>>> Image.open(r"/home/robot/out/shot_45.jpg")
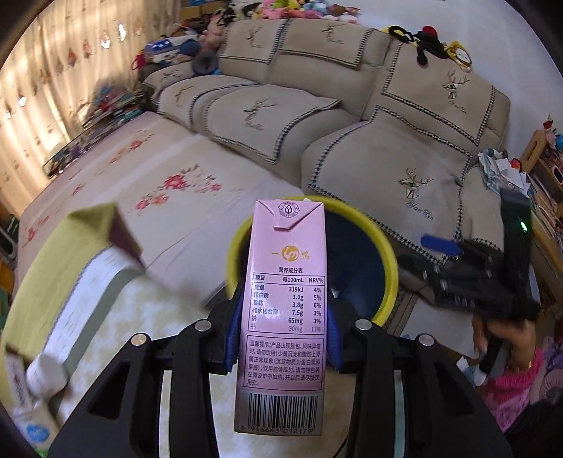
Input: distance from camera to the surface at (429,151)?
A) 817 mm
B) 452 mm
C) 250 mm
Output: A
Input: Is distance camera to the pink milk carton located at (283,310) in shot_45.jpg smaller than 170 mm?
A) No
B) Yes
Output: B
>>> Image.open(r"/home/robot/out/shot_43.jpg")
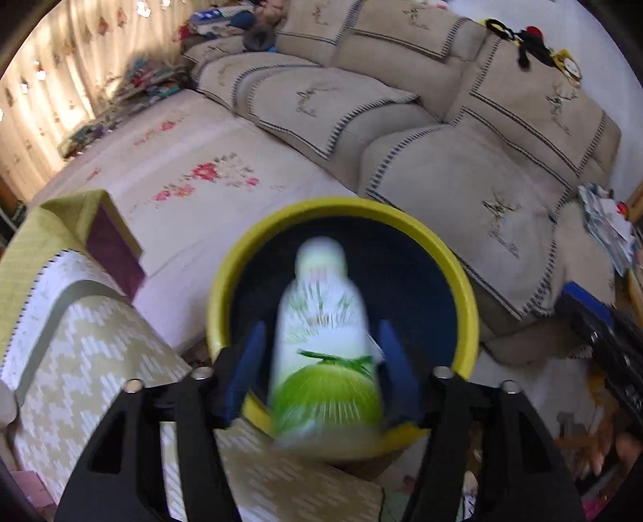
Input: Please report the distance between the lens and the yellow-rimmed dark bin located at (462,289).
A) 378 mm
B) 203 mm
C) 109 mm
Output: B
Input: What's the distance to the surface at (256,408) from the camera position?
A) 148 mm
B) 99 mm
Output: A
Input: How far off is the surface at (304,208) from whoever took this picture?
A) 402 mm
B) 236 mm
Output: B
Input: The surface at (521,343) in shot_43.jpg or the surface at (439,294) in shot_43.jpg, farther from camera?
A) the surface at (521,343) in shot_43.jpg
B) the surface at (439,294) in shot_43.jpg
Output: A
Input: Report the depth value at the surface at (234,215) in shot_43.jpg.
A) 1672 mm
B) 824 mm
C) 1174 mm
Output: B
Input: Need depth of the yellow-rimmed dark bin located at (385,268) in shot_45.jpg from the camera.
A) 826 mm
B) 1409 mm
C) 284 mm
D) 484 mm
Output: C
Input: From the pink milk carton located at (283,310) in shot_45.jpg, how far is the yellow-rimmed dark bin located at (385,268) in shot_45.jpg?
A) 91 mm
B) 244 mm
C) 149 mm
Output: B
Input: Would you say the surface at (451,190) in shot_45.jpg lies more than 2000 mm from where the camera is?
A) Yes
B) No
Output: B
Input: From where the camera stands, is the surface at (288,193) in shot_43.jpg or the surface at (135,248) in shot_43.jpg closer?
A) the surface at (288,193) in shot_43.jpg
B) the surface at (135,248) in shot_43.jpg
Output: B
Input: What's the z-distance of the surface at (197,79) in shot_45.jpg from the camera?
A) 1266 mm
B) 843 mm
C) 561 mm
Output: A
